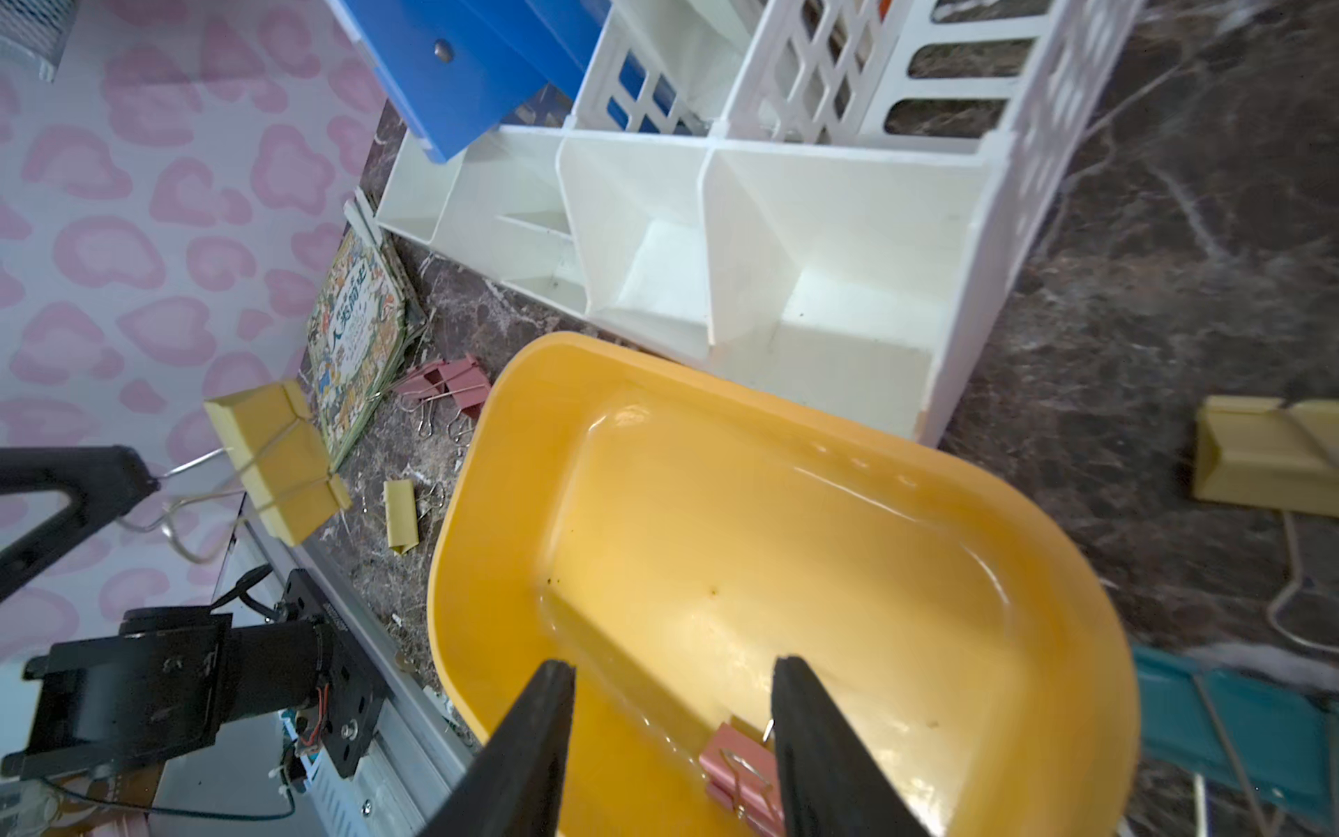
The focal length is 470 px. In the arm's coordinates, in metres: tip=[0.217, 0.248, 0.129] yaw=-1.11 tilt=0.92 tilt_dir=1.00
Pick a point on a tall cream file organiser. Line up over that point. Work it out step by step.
Tall cream file organiser: at (797, 248)
Going straight down, the gripper lands at: (829, 631)
Offset right in the picture ≈ 0.008 m (as if seen from straight overhead; perspective puts the point's pixel left of the landing spot)
Offset up in the picture ≈ 0.142 m
Picture right, in the arm's axes = (cos(yaw), sin(yaw)) = (cos(-1.11), sin(-1.11)) = (0.445, -0.896)
Picture up, in the arm's axes = (-sin(yaw), cos(yaw)) = (0.896, 0.445)
Move = offset right * picture right + offset up * picture up = 0.008 * (0.445, -0.896) + 0.142 * (0.896, 0.445) = (0.131, 0.056) m
Target = tip + move = (0.217, 0.248) + (0.131, 0.056) = (0.348, 0.304) m
Distance to move = sqrt(0.131^2 + 0.056^2) = 0.142 m
Lined up before moving (within 0.02 m)? 0.142 >= 0.02, so no
